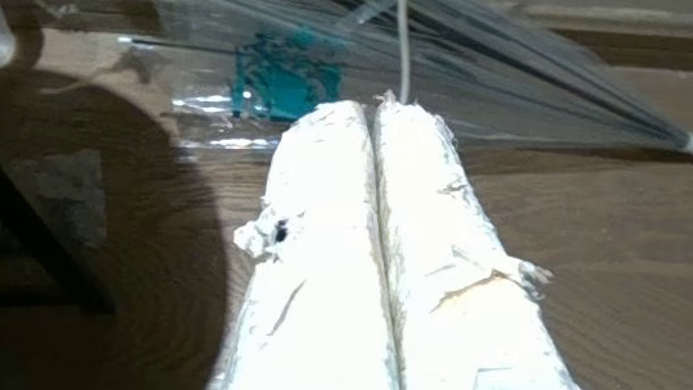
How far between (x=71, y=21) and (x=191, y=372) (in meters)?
0.390

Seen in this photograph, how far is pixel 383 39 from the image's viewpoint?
0.717 m

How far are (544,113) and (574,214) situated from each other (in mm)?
98

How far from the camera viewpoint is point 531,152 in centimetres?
78.6

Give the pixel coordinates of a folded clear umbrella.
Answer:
[372,9]

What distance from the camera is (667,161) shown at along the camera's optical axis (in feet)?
2.581

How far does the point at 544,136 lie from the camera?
2.582 ft

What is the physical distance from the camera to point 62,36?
833 mm

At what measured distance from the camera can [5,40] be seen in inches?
32.85

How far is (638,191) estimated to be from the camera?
0.775 metres

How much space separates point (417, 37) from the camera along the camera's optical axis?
72.3 centimetres

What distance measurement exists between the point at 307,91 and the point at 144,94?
17.7cm

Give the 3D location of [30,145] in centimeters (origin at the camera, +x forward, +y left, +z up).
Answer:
(79.7, 31.5, 4.9)

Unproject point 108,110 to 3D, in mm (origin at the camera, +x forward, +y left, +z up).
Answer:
(809, 239, 84)

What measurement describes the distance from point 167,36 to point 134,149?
0.422ft
